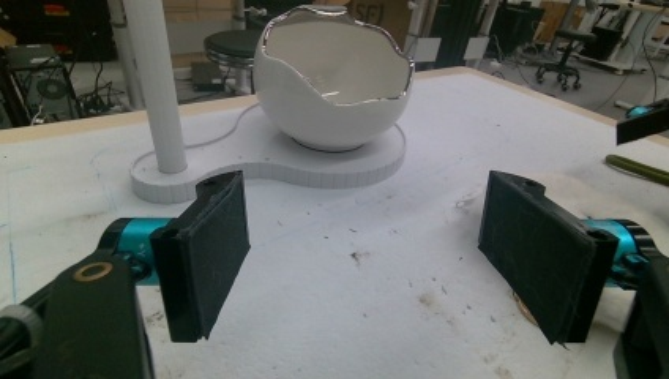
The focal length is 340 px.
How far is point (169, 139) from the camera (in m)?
0.24
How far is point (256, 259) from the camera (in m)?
0.21
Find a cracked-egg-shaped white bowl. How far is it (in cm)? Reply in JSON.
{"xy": [333, 68], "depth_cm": 34.4}
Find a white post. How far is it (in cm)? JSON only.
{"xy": [145, 15], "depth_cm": 19.7}
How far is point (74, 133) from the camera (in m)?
0.31
